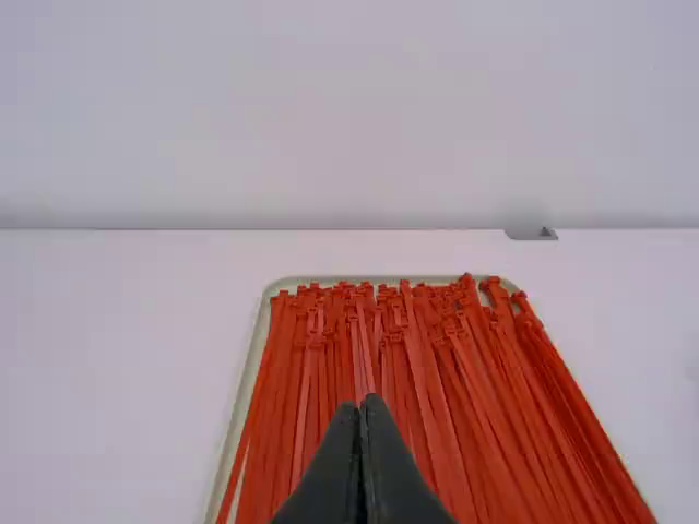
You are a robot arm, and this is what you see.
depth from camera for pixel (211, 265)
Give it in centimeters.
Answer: Depth: 49.0 cm.
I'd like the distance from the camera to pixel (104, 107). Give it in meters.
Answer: About 0.503 m.
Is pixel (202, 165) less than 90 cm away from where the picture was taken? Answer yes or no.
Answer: yes
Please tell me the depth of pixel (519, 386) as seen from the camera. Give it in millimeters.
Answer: That's 324 mm.
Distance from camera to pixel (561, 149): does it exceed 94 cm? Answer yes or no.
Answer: no
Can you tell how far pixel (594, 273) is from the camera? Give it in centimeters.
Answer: It's about 49.2 cm away.
